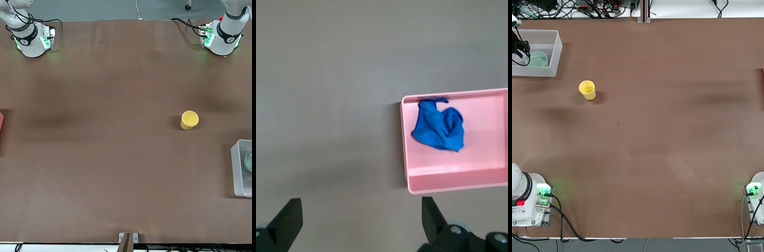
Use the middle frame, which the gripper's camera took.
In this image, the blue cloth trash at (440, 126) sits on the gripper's right.
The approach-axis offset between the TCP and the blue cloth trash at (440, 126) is 36.4cm.
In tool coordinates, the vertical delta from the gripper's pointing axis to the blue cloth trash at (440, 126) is 1.8cm up.
